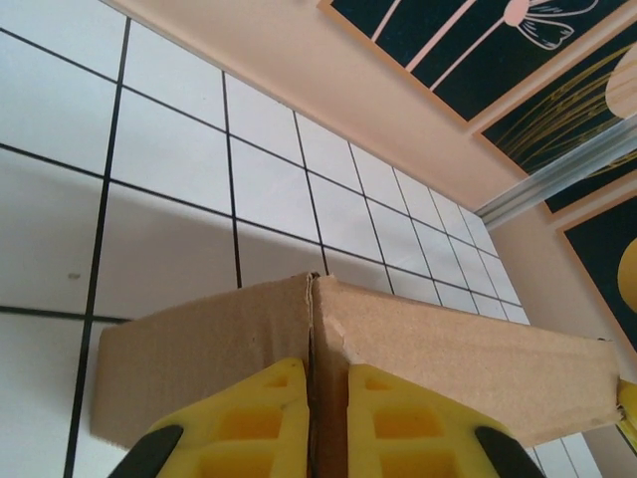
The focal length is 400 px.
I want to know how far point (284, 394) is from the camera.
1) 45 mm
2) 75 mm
2) 75 mm
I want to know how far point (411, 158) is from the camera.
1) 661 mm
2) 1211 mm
1) 661 mm
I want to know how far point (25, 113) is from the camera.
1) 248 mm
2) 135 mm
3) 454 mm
1) 248 mm
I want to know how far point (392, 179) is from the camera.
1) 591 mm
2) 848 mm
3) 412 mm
1) 591 mm
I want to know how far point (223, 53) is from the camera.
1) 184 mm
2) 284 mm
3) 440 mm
3) 440 mm
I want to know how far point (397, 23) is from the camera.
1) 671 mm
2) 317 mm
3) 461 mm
3) 461 mm
